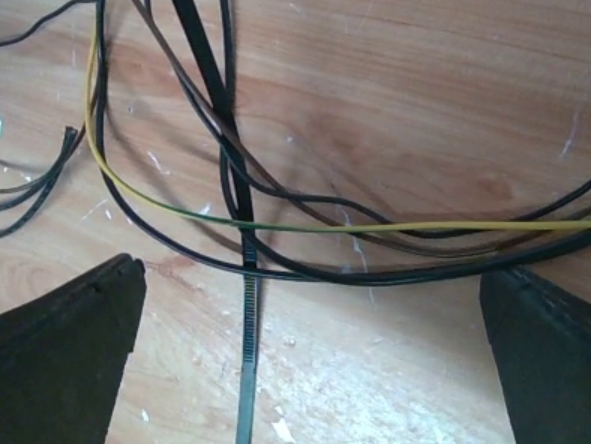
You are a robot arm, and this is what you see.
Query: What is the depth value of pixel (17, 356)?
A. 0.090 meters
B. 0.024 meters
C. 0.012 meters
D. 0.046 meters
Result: A.
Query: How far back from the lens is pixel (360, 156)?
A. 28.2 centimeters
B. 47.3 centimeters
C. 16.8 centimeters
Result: C.
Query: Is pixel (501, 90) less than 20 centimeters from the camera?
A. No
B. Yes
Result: B.
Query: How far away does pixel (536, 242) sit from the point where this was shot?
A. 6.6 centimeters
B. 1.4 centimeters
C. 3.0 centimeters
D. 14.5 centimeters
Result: D.
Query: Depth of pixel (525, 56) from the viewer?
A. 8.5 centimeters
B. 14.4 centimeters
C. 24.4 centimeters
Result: B.
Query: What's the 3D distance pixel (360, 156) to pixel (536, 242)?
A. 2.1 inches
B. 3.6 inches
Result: A.
